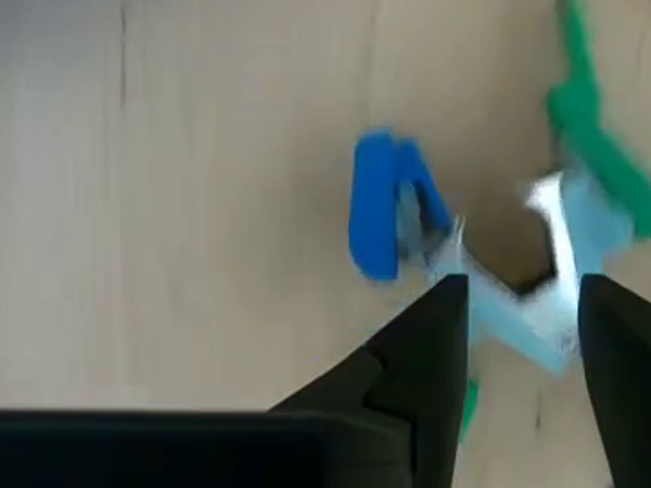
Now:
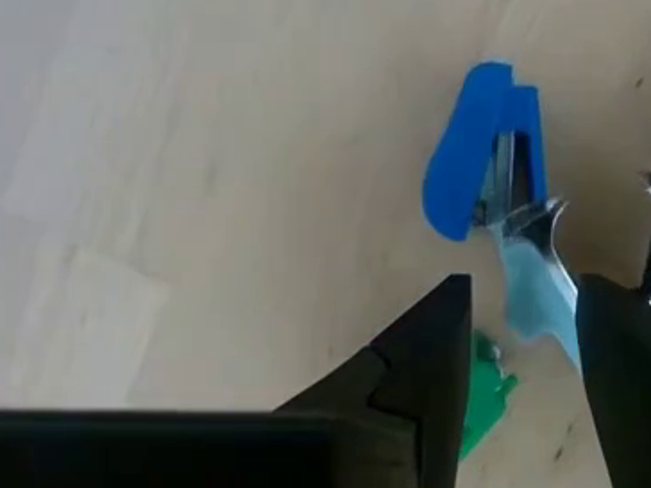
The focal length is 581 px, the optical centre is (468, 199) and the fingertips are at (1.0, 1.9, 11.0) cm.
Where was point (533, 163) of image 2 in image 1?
[432, 201]
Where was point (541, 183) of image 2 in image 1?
[442, 214]
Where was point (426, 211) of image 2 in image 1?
[356, 262]
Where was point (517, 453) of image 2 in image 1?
[499, 424]
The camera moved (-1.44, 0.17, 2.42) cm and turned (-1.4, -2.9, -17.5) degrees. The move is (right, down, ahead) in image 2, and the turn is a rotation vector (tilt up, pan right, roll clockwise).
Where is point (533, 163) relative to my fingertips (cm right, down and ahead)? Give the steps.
Match in image 1: (432, 201)
Lens distortion: small
Without the rotation = (432, 201) rotated by (1.4, 2.9, 17.5) degrees = (464, 181)
Parallax in x = 464 − 533 = -69 px
Pixels from centre = 464 − 468 = -4 px
Depth = (focal length × move right − pixels from centre × move ahead) / parallax = (581 × (-1.44) − (-4) × 2.42) / (-69) = (-836.64 − (-9.68)) / (-69) = -826.96 / (-69) = 12.0 cm
Right of the camera = (x − centre x) × depth / focal length = (533 − 468) × 12.0 / 581 = 1.3 cm
Down from the camera = (y − centre y) × depth / focal length = (163 − 199) × 12.0 / 581 = -0.7 cm
Offset = (right, down, depth) − fingertips = (1.3, -0.7, 12.0) − (1.0, 1.9, 11.0) = (0.3, -2.6, 1.0) cm
Is that point where the fingertips would close? no
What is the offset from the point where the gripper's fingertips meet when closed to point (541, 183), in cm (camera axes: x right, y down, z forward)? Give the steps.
Match in image 1: (442, 214)
Lens distortion: small
Without the rotation = (442, 214) rotated by (1.4, 2.9, 17.5) degrees = (470, 196)
Parallax in x = 470 − 541 = -71 px
Pixels from centre = 470 − 468 = 2 px
Depth = (focal length × move right − pixels from centre × move ahead) / parallax = (581 × (-1.44) − 2 × 2.42) / (-71) = (-836.64 − 4.84) / (-71) = -841.48 / (-71) = 11.9 cm
Right of the camera = (x − centre x) × depth / focal length = (541 − 468) × 11.9 / 581 = 1.5 cm
Down from the camera = (y − centre y) × depth / focal length = (183 − 199) × 11.9 / 581 = -0.3 cm
Offset = (right, down, depth) − fingertips = (1.5, -0.3, 11.9) − (1.0, 1.9, 11.0) = (0.5, -2.2, 0.9) cm
Is that point where the fingertips would close? no
